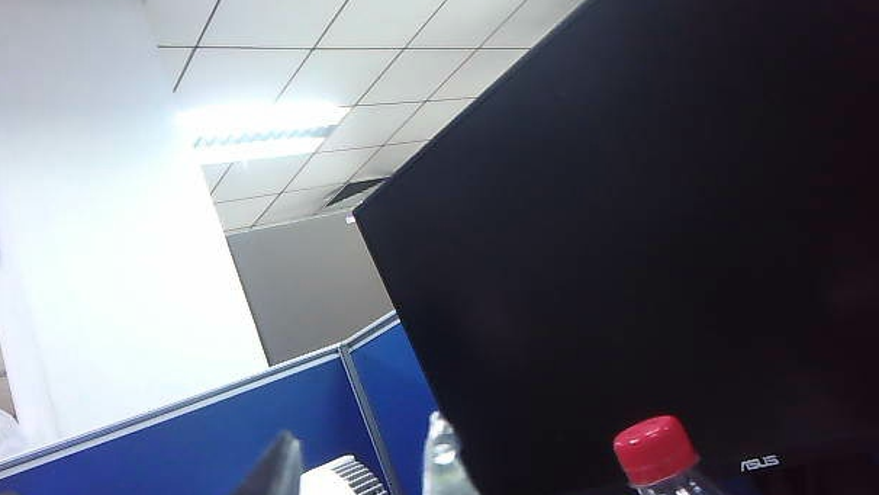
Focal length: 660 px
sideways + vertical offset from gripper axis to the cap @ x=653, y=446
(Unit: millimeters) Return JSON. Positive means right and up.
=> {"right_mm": 91, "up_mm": -128}
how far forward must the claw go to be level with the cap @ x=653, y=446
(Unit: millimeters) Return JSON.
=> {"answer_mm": 97}
